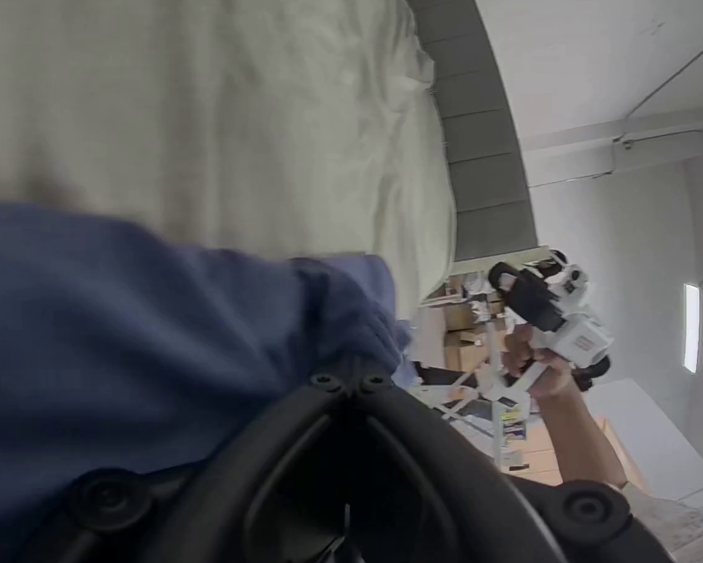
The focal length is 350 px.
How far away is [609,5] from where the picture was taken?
1187 millimetres

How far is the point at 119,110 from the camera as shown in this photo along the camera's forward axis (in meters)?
0.090

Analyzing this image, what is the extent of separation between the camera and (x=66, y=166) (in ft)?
0.243

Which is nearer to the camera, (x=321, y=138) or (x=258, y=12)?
(x=258, y=12)

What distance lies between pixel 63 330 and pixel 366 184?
0.322 meters

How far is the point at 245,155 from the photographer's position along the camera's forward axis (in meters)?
0.160

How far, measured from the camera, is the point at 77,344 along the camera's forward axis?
74 mm

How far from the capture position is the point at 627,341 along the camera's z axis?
4803 mm

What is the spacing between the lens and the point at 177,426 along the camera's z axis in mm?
101

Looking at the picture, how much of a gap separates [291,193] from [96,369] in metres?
0.153

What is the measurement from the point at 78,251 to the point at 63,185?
0.065 ft

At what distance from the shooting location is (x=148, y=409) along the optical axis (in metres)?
0.092

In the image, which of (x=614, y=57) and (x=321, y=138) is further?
(x=614, y=57)

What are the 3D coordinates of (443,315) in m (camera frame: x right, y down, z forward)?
(1.359, 0.533, 5.123)

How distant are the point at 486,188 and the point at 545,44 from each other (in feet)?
5.413

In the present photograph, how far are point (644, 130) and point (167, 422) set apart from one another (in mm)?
6159

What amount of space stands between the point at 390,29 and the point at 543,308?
1.995ft

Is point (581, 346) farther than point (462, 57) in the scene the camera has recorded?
No

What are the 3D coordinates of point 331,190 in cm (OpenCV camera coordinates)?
(-1.6, -7.0, 26.3)

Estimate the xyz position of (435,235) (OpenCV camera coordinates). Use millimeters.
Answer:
(208, -110, 846)

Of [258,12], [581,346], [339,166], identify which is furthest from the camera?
[581,346]

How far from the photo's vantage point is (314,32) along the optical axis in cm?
24.3

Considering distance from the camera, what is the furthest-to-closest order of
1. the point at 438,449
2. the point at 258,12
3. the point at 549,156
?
the point at 549,156 > the point at 258,12 > the point at 438,449
